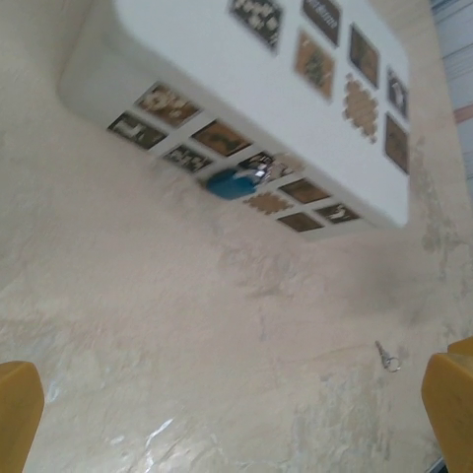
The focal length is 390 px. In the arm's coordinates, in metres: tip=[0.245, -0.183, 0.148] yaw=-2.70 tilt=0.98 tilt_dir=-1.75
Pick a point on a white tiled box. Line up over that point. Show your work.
White tiled box: at (214, 84)
Going straight down, the gripper lands at: (56, 362)
Gap right in the image ≈ 0.029 m
Gap up in the image ≈ 0.128 m
Image right, in the arm's axes = (cos(yaw), sin(yaw)) = (cos(-2.70), sin(-2.70)) = (-0.904, -0.427)
Image up, in the arm's axes = (-sin(yaw), cos(yaw)) = (0.427, -0.904)
Move = gap right × image right + gap up × image up = 0.029 × (-0.904, -0.427) + 0.128 × (0.427, -0.904) = (0.028, -0.128) m
Goal = tip + move = (0.245, -0.183) + (0.028, -0.128) = (0.273, -0.311) m
Length of the move = √(0.028² + (-0.128)²) = 0.131 m
Lined up already (within 0.02 m)? 0.131 ≥ 0.02, so no
